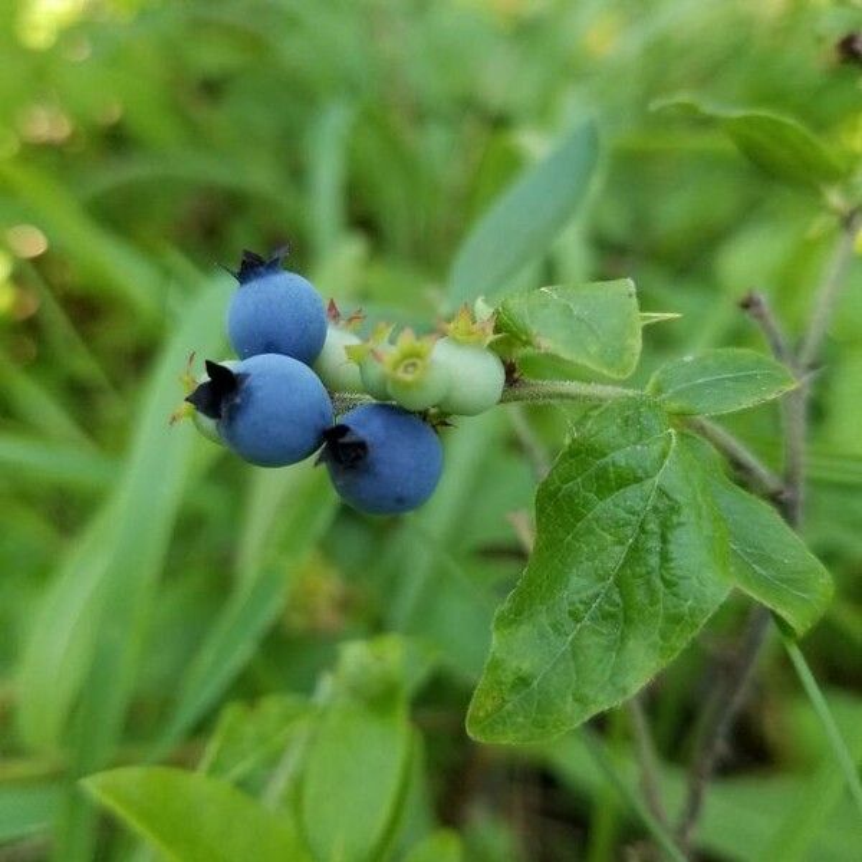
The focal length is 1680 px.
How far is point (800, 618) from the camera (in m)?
0.126
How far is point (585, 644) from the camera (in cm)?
12.2
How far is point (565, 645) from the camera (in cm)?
12.2
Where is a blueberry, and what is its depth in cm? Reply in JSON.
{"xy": [266, 408], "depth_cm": 11.1}
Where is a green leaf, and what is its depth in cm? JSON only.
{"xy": [605, 578], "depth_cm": 12.3}
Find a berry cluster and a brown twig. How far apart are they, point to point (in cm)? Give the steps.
Berry cluster: pixel (332, 364), depth ≈ 12.2 cm
Brown twig: pixel (785, 503), depth ≈ 14.9 cm
Difference across the image ≈ 4.0 cm
Depth difference = 14.9 − 12.2 = 2.7 cm
Total distance = √(difference across the image² + depth difference²) = √(4.0² + 2.7²) = 4.8 cm
